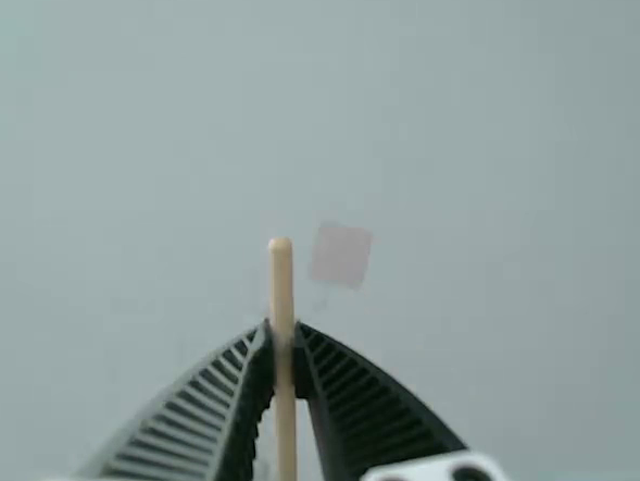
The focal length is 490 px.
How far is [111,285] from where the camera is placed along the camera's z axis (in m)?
0.418

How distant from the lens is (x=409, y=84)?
46.7cm

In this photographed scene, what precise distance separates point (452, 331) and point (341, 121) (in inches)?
9.52

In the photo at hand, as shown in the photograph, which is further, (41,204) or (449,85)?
(449,85)

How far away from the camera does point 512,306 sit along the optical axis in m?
0.517

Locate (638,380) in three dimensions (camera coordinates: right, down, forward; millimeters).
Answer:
(363, 159, 552)

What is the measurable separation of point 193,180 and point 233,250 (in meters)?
0.071

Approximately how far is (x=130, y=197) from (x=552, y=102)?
40.9cm

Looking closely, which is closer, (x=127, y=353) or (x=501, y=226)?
(x=127, y=353)

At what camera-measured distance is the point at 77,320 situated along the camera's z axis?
1.366ft

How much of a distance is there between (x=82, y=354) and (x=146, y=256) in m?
0.098

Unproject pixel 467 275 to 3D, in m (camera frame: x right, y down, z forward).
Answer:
(0.153, 0.037, 0.504)

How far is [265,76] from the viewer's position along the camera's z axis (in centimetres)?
45.1

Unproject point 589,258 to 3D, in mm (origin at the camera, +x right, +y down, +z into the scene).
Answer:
(287, 19, 520)

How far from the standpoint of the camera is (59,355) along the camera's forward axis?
41.6 centimetres

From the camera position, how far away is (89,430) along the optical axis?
419 millimetres

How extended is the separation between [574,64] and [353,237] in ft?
0.905

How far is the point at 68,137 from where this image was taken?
0.412 metres

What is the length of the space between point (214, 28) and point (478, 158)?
0.276m

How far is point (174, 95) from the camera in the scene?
1.403 ft
